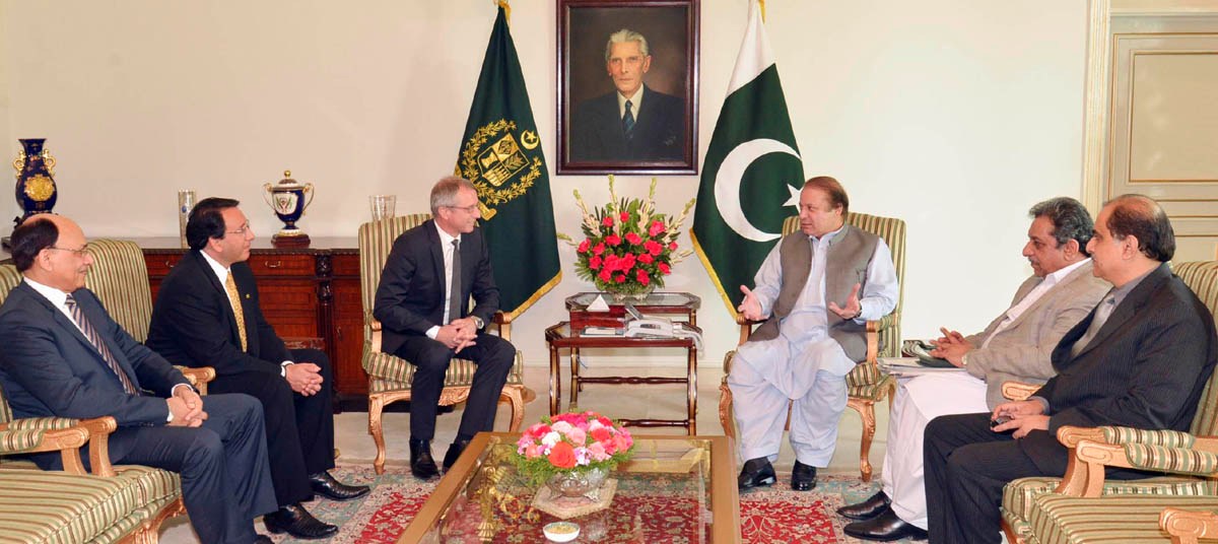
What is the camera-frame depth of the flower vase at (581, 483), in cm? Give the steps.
Edges: (547, 483), (605, 483)
Physical span parallel to the image plane ≈ 17.2 cm
Span in pixels = 605 - 547 = 58 px
Focal length ≈ 1050 px
Distance from the camera = focal length × physical span / span in pixels = 1050 × 17.2 / 58 = 311.4 cm
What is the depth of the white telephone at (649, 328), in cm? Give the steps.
Edges: (625, 328), (674, 328)
Physical span parallel to the image plane ≈ 22.0 cm
Span in pixels = 674 - 625 = 49 px
Distance from the camera = focal length × physical span / span in pixels = 1050 × 22.0 / 49 = 471.4 cm
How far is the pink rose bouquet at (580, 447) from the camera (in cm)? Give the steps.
Edges: (513, 458), (632, 437)
Physical span parallel to the image plane ≈ 35.5 cm
Span in pixels = √((632 - 513)² + (458 - 437)²) = 121 px
Distance from the camera = focal length × physical span / span in pixels = 1050 × 35.5 / 121 = 308.1 cm
